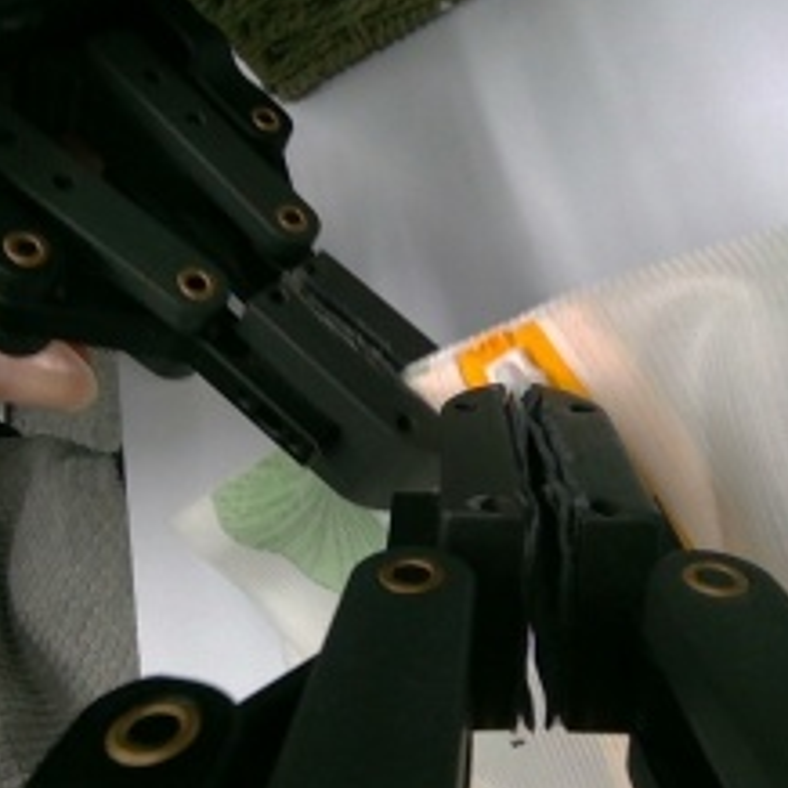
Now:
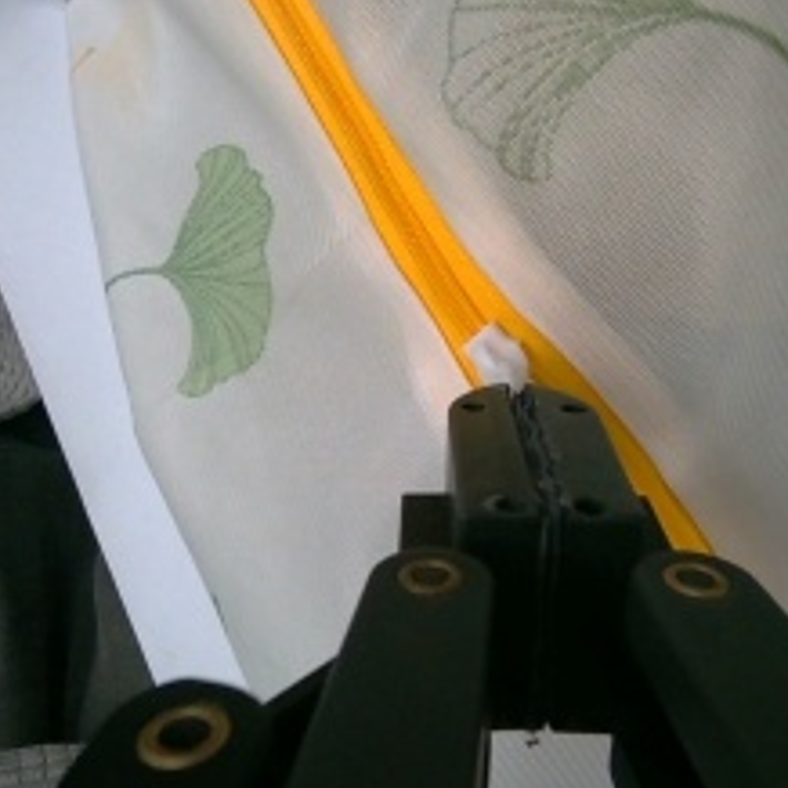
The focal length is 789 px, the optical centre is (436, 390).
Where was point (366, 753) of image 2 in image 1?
on the gripper
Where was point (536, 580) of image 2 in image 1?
on the gripper
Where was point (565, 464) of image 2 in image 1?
on the gripper
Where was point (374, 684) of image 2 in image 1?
on the gripper
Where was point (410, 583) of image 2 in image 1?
on the gripper
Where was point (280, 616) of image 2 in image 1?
out of view
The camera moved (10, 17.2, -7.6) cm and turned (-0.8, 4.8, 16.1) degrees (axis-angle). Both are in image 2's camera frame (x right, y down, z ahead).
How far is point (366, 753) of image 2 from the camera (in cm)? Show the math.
Same point in image 1: it moves with the camera, so can't triangulate
Estimated depth ≈ 5.1 cm
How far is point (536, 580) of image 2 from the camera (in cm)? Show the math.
Same point in image 1: it moves with the camera, so can't triangulate
Estimated depth ≈ 7.9 cm
